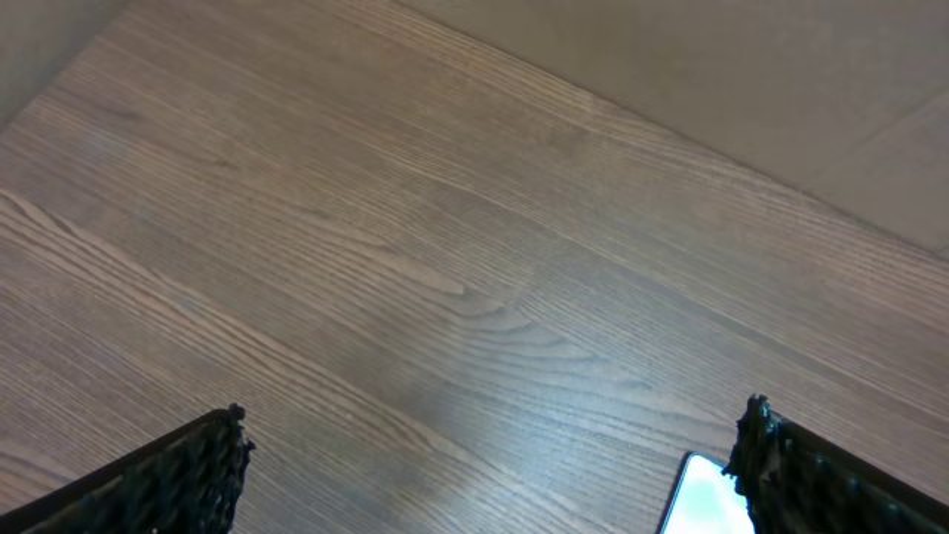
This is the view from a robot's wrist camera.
* **the phone at <706, 506> side relative to gripper (left/right):** right
* **fingertip advance needed to reach the phone at <706, 506>:** 19.7 cm
* **the phone at <706, 506> height off gripper centerline, wrist view:** down by 27.7 cm
